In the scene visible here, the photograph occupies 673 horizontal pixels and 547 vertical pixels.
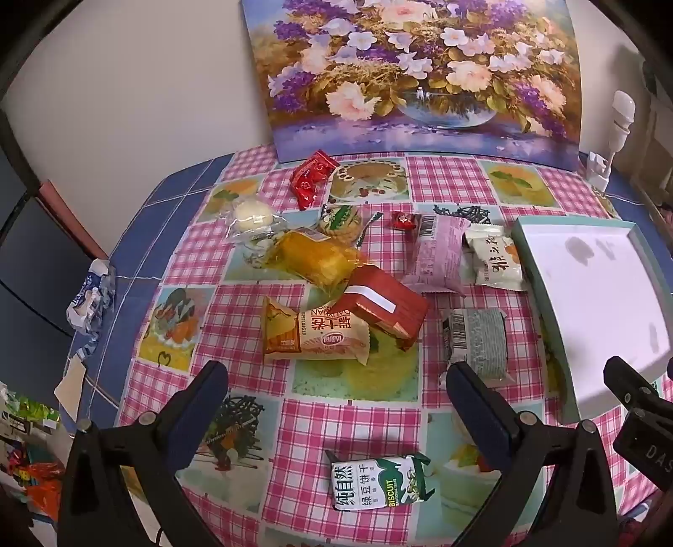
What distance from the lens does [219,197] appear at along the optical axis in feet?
1.404

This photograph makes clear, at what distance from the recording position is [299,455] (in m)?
0.187

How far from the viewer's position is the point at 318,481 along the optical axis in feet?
0.557

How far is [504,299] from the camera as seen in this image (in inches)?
8.68

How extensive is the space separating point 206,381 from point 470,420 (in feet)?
0.318

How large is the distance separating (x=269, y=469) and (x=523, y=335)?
0.870 feet

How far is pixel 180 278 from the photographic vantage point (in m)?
0.334

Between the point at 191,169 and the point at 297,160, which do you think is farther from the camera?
the point at 191,169

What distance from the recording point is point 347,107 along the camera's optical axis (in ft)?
1.137

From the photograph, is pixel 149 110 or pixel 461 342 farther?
pixel 149 110

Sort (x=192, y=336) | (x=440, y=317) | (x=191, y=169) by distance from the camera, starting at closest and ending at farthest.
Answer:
1. (x=440, y=317)
2. (x=192, y=336)
3. (x=191, y=169)

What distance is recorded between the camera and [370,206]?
0.324 metres

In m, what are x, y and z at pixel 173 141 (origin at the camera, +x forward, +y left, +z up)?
(0.513, 0.440, 0.399)

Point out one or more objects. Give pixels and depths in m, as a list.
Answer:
- grey-green packet [475, 340]: 0.182 m
- flower painting [420, 76]: 0.283 m
- small red candy [404, 221]: 0.277 m
- round biscuit pack [341, 221]: 0.291 m
- green-bean biscuit packet [379, 484]: 0.140 m
- pink checked tablecloth [349, 425]: 0.195 m

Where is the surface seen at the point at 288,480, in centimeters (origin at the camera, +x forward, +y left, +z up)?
(17.4, 4.0, -16.4)

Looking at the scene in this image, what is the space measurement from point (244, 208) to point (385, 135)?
0.258m

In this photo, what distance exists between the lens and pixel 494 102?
0.275m

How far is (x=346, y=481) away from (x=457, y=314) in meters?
0.159
